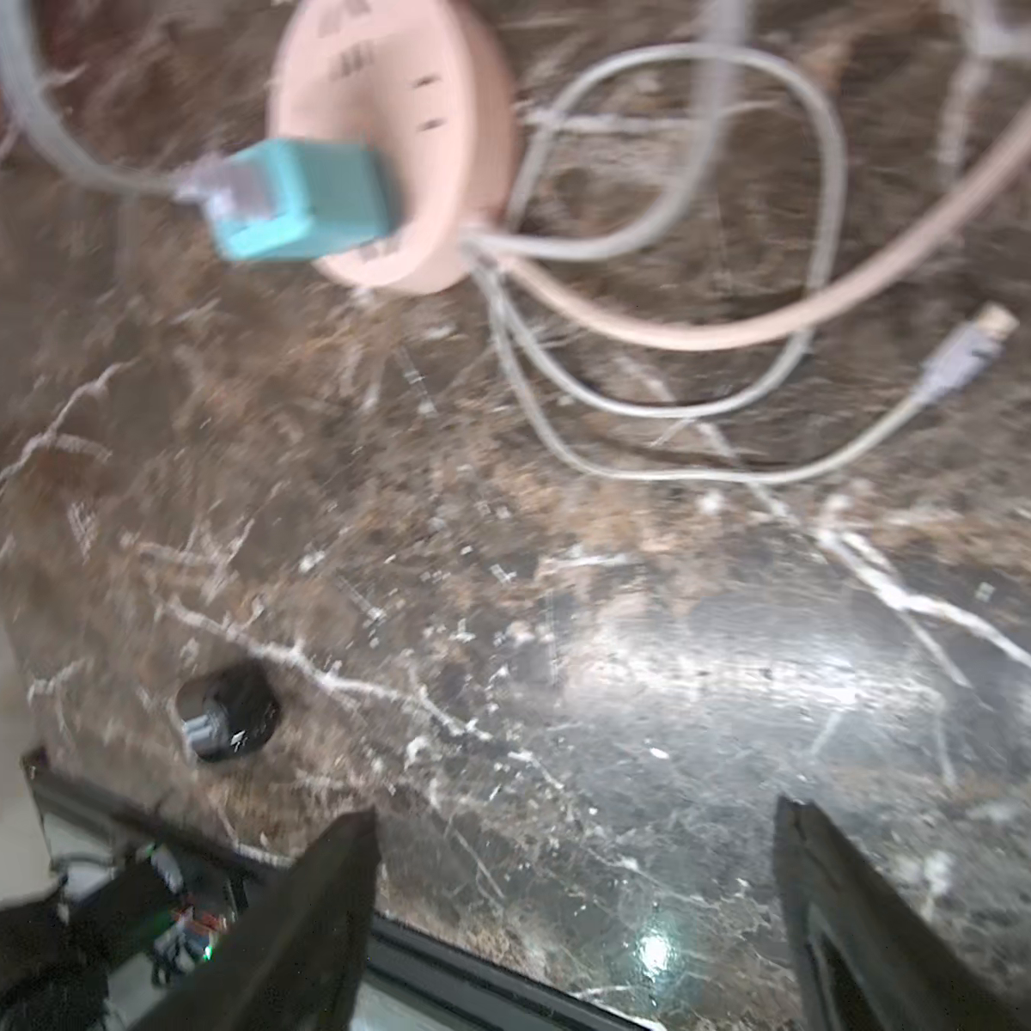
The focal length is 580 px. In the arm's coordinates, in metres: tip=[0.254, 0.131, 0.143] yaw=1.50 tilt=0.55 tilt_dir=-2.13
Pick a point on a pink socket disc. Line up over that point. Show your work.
Pink socket disc: pixel (393, 76)
Where the gripper would land: (757, 590)
Error right in the picture ~ -0.129 m
Error up in the picture ~ 0.164 m
Picture right, in the arm's axes = (cos(yaw), sin(yaw)) = (cos(1.50), sin(1.50)) = (0.071, 0.997)
Picture up, in the arm's axes = (-sin(yaw), cos(yaw)) = (-0.997, 0.071)
Move = error right * picture right + error up * picture up = -0.129 * (0.071, 0.997) + 0.164 * (-0.997, 0.071) = (-0.173, -0.117) m
Target = tip + move = (0.254, 0.131) + (-0.173, -0.117) = (0.081, 0.014) m
Length of the move = sqrt((-0.173)**2 + (-0.117)**2) = 0.209 m
Lined up to begin with (within 0.02 m)? 0.209 >= 0.02, so no
